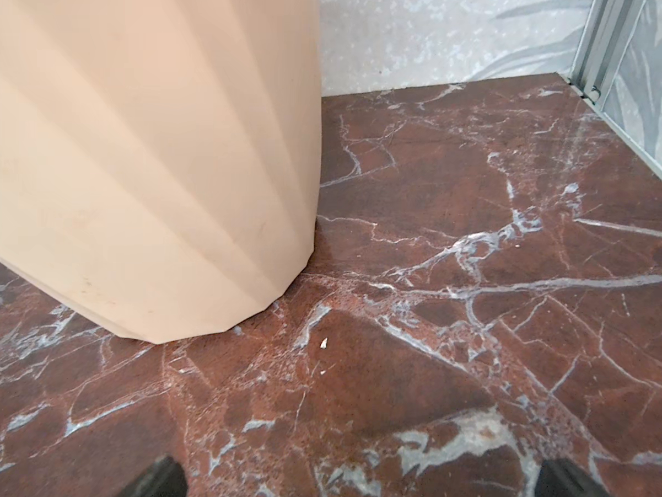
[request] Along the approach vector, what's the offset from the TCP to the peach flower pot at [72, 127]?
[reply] Around 0.044 m forward.
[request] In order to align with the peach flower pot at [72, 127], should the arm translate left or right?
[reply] Confirmed: left.
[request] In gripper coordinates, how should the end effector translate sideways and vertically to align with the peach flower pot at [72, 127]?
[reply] It's 0.081 m left and 0.072 m up in the gripper's frame.
